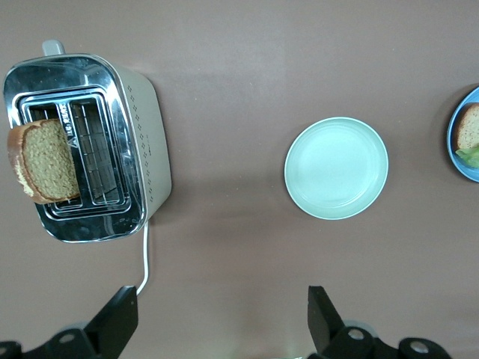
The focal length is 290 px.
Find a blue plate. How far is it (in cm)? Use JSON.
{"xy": [458, 162], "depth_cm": 55.7}
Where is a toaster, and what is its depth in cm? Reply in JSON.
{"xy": [105, 106], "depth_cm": 36.3}
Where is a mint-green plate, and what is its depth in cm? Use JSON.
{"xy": [337, 164], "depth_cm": 56.6}
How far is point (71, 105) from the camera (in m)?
0.367
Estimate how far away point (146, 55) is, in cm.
52.2
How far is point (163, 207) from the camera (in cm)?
58.6
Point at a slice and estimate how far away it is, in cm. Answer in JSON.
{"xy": [40, 158], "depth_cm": 35.2}
